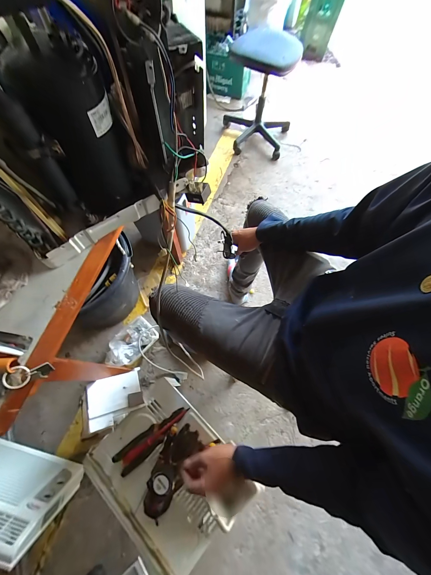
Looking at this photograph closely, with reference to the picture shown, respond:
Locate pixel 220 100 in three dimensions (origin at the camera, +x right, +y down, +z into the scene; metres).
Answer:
(0.043, -1.578, 1.855)

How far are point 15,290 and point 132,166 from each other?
0.924ft

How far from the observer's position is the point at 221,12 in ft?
5.519

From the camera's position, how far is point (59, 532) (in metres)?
0.786

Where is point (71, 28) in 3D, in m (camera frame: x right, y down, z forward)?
(-0.159, -0.284, 0.242)

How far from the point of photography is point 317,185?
1493 mm

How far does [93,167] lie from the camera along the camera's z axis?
1.120ft

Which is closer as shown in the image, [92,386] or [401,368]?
[401,368]

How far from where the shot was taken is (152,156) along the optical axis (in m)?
0.418

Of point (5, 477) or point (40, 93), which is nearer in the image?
point (40, 93)

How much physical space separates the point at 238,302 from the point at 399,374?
0.958 metres

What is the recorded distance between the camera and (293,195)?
146.0cm

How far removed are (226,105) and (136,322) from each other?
1.823 metres

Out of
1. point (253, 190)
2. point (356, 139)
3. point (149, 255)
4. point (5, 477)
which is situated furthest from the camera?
point (356, 139)

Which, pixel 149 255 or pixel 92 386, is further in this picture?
pixel 149 255

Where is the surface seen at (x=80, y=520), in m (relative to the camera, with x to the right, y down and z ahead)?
(-0.498, 0.861, 0.813)

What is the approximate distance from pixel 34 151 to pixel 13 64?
0.261 ft

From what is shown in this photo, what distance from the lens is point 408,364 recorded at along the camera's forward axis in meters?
0.205

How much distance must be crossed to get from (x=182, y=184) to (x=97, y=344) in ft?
2.979

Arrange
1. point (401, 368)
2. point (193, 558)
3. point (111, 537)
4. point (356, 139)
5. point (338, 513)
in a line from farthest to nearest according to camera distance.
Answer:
point (356, 139) → point (111, 537) → point (193, 558) → point (338, 513) → point (401, 368)

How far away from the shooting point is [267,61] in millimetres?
1171

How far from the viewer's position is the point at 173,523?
613 millimetres

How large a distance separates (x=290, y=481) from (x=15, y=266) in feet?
2.024
